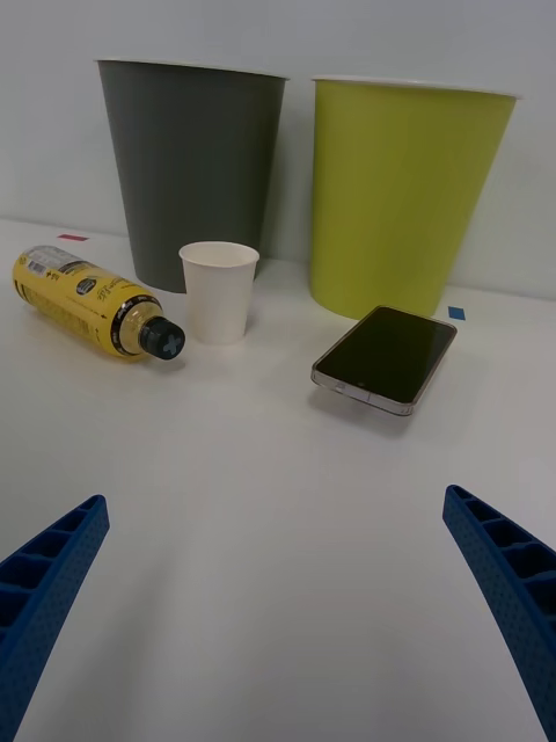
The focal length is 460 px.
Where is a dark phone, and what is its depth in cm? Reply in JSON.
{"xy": [386, 357], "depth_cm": 36.1}
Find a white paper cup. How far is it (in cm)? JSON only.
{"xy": [220, 290], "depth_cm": 39.9}
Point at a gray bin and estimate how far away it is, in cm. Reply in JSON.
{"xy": [191, 167], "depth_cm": 45.8}
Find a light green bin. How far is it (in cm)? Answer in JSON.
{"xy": [405, 191], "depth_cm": 42.8}
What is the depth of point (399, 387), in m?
0.325
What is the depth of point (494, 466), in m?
0.317
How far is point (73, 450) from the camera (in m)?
0.298
